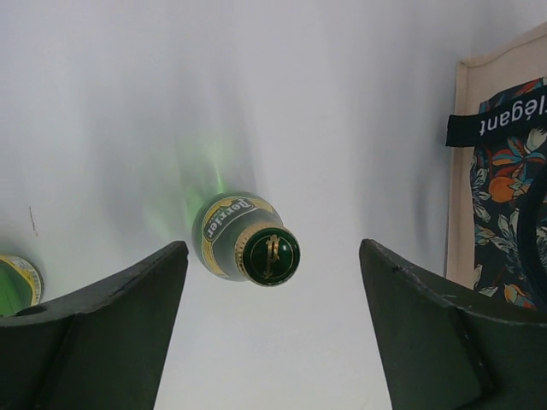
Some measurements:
Report the depth value at the spot at [361, 305]. -> Roughly 35.6 cm
What depth would a depth sensor at the camera report for the spot at [126, 395]? -> Roughly 9.0 cm
farther from camera: the spot at [438, 287] or the spot at [146, 143]? -> The spot at [146, 143]
the spot at [137, 55] further from lens than the spot at [526, 224]
(Y/N) -> Y
